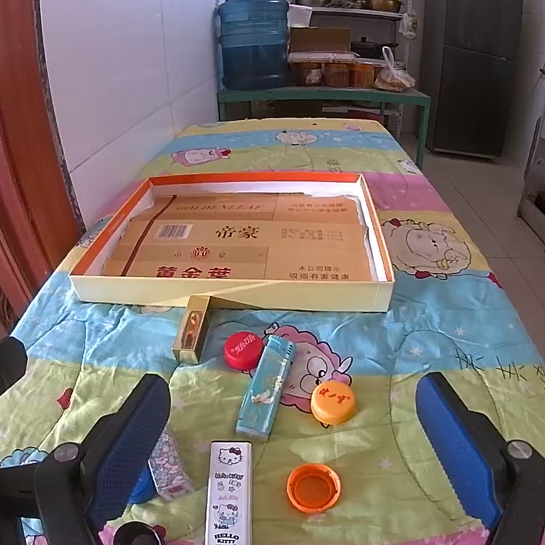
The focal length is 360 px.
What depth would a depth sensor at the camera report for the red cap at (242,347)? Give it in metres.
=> Relative to the camera, the red cap at (242,347) sits at a depth of 0.261 m.
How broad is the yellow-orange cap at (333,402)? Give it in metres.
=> Measured across, the yellow-orange cap at (333,402) comes to 0.029 m.
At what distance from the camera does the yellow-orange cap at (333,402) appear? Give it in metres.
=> The depth of the yellow-orange cap at (333,402) is 0.224 m.
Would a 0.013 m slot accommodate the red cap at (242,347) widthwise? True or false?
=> False.
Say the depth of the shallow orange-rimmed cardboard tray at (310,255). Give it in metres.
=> The image puts the shallow orange-rimmed cardboard tray at (310,255) at a depth of 0.363 m.
